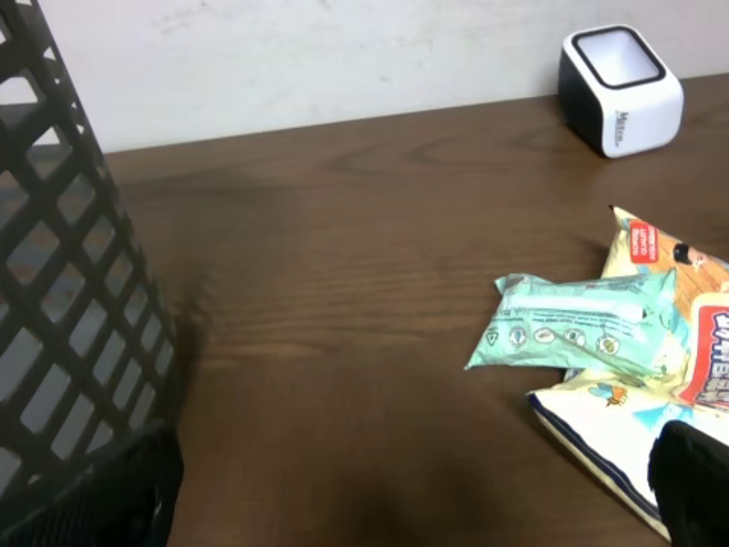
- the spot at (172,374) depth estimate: 31.6 centimetres
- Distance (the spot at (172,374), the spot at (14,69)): 18.6 centimetres
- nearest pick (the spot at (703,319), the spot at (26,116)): the spot at (26,116)
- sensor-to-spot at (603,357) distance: 26.6 centimetres
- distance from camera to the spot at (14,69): 19.1 centimetres
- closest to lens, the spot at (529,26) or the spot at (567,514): the spot at (567,514)
